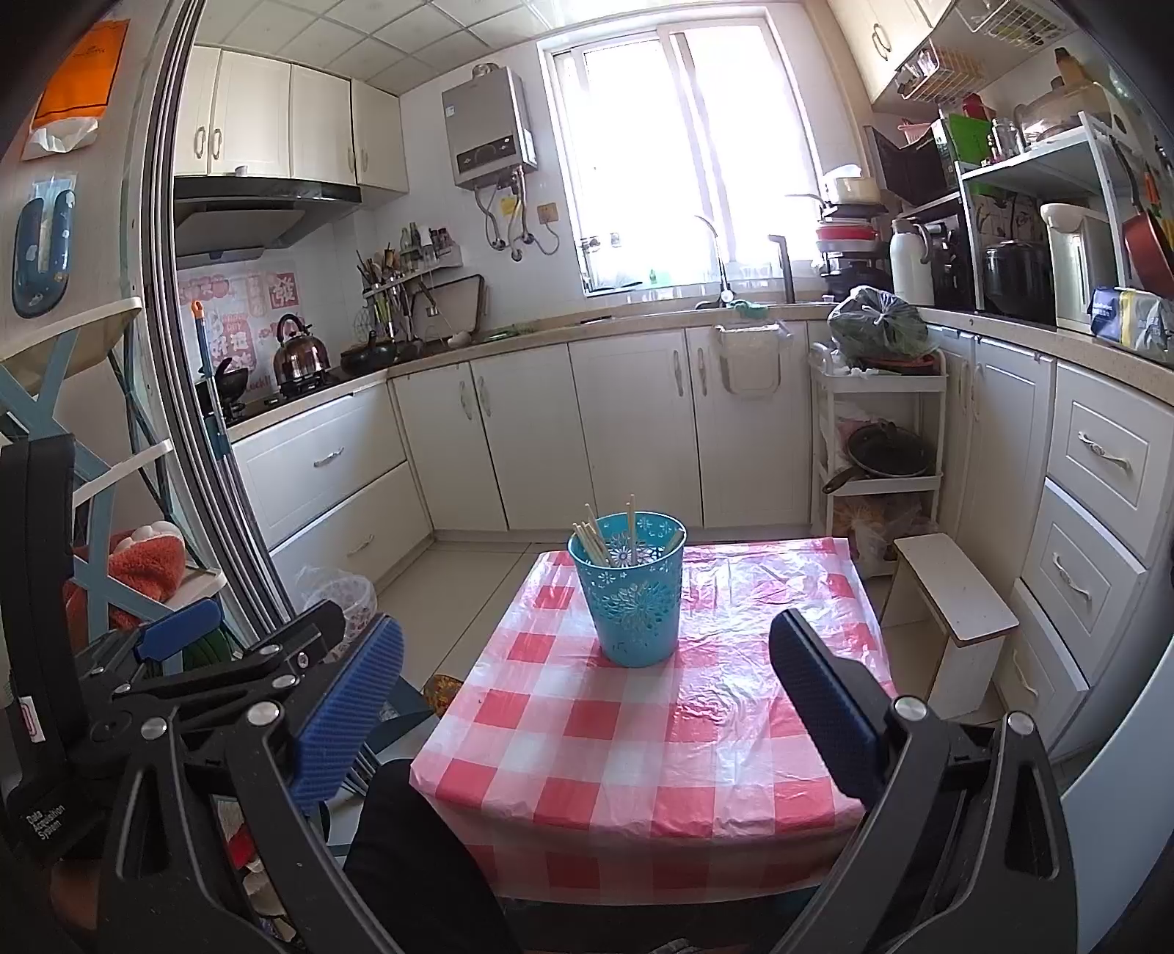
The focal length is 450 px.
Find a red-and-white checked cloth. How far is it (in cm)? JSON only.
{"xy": [588, 780], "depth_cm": 37.6}
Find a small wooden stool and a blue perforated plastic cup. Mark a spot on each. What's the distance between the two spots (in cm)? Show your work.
Small wooden stool: at (939, 601), depth ≈ 67.1 cm
Blue perforated plastic cup: at (633, 604), depth ≈ 47.6 cm
Difference in the image plane ≈ 64.9 cm
Depth difference = 67.1 - 47.6 = 19.5 cm
Distance = sqrt(difference in the image plane^2 + depth difference^2) = sqrt(64.9^2 + 19.5^2) = 67.8 cm
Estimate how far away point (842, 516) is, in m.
1.11
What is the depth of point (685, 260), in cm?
167.0
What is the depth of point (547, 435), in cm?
152.2
